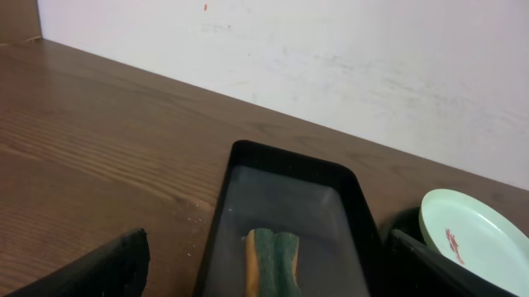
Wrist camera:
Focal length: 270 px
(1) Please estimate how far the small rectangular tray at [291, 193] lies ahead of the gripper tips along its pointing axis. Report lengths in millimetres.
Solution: 249 millimetres
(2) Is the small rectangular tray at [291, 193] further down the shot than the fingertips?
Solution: no
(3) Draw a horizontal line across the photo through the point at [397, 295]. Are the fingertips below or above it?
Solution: above
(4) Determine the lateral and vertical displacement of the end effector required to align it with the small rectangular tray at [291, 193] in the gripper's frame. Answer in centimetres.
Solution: 3.7 centimetres to the right, 15.5 centimetres down
